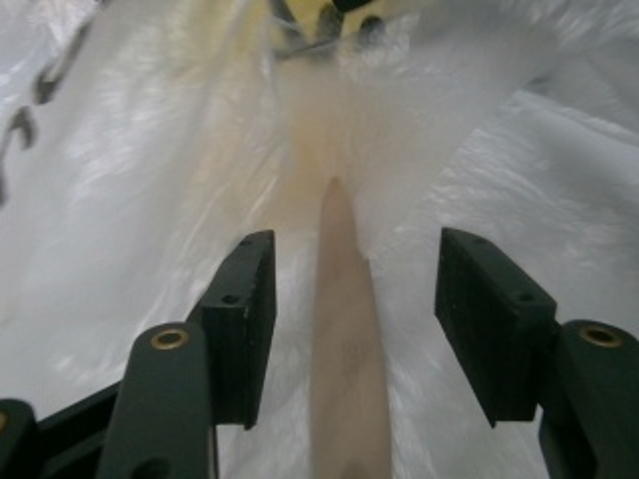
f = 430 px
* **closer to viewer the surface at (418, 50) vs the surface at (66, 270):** The surface at (66, 270)
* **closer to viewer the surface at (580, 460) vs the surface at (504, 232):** The surface at (580, 460)
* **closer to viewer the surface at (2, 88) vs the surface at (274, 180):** The surface at (274, 180)
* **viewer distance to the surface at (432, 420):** 11.9 cm
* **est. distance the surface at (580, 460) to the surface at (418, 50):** 21.4 cm
